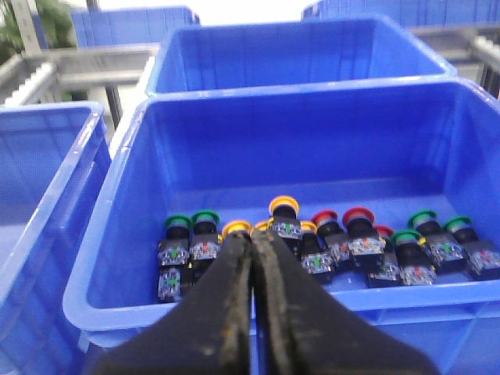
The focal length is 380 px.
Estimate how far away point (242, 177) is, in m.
0.570
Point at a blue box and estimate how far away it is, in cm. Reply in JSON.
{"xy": [360, 48], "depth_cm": 75.5}
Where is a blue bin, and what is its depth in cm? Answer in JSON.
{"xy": [55, 155], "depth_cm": 52.2}
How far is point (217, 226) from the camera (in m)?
0.507
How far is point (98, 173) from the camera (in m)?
0.431
